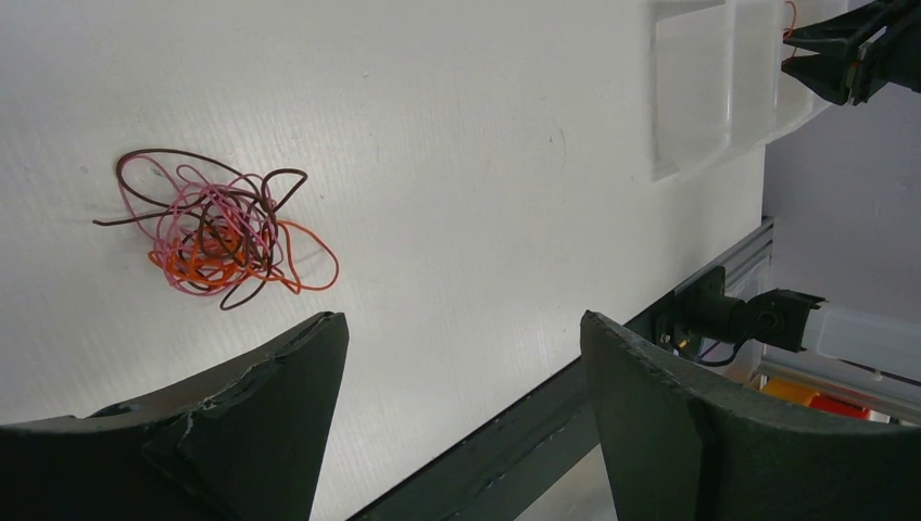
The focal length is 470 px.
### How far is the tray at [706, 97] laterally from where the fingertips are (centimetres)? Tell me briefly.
23.9 cm right to line up with the tray at [706, 97].

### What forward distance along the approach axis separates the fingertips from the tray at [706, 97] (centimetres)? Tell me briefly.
35.0 cm along the approach axis.

